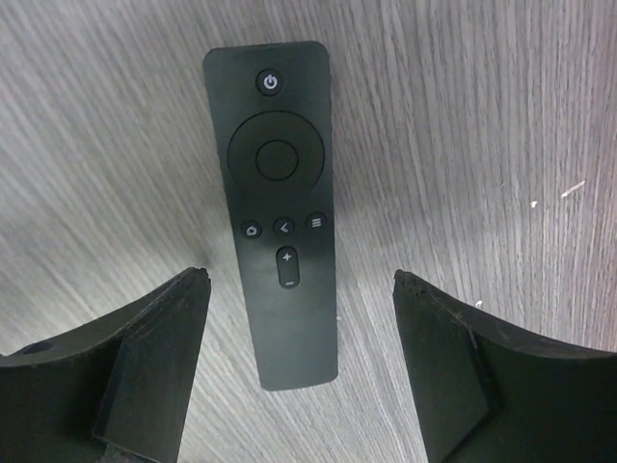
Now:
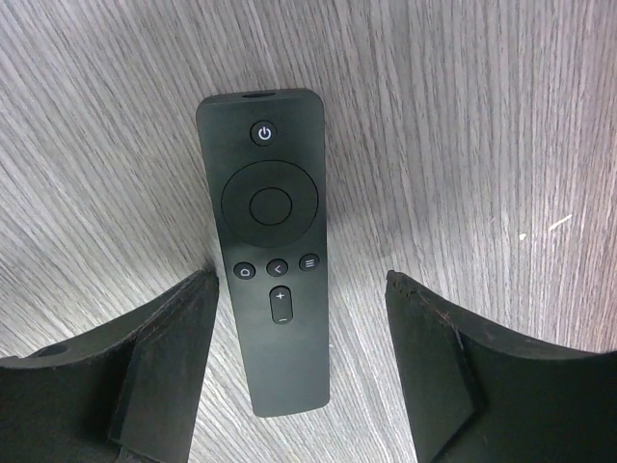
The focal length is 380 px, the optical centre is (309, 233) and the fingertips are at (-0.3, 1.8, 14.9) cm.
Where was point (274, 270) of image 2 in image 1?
[280, 229]
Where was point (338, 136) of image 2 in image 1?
[344, 93]
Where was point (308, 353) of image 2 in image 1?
[316, 322]
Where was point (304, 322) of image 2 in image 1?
[311, 287]
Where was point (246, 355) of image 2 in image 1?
[253, 323]
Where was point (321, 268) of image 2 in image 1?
[328, 229]
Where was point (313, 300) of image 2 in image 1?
[320, 263]
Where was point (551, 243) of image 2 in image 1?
[564, 212]
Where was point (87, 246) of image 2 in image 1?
[96, 205]
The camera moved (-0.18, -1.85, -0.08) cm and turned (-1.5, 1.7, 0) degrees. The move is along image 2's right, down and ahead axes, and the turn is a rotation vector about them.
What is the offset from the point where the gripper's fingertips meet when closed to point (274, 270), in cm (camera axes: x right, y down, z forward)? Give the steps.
Same point in image 1: (280, 229)
Lens distortion: small
Corrected for the turn = (280, 229) rotated by (1.5, -1.7, 0) degrees = (269, 219)
Disparity in y = 219 - 270 = -51 px
Pixels from centre = 219 - 233 = -14 px
Depth = (focal length · move down - pixels from centre · move ahead) / disparity = (380 · (-1.85) - (-14) · (-0.08)) / (-51) = (-703 - 1.12) / (-51) = -704.12 / (-51) = 13.8 cm
Right of the camera = (x - centre x) · depth / focal length = (274 - 309) · 13.8 / 380 = -1.3 cm
Down from the camera = (y - centre y) · depth / focal length = (270 - 233) · 13.8 / 380 = 1.3 cm
Offset = (right, down, depth) - fingertips = (-1.3, 1.3, 13.8) - (-0.3, 1.8, 14.9) = (-1.0, -0.5, -1.1) cm
Between the fingers? maybe
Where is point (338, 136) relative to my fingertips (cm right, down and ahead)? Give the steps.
Same point in image 1: (344, 93)
Lens distortion: small
Corrected for the turn = (344, 93) rotated by (1.5, -1.7, 0) degrees = (333, 82)
Disparity in y = 82 - 136 = -54 px
Pixels from centre = 82 - 233 = -151 px
Depth = (focal length · move down - pixels from centre · move ahead) / disparity = (380 · (-1.85) - (-151) · (-0.08)) / (-54) = (-703 - 12.08) / (-54) = -715.08 / (-54) = 13.2 cm
Right of the camera = (x - centre x) · depth / focal length = (338 - 309) · 13.2 / 380 = 1.0 cm
Down from the camera = (y - centre y) · depth / focal length = (136 - 233) · 13.2 / 380 = -3.4 cm
Offset = (right, down, depth) - fingertips = (1.0, -3.4, 13.2) - (-0.3, 1.8, 14.9) = (1.3, -5.2, -1.7) cm
Between the fingers? no
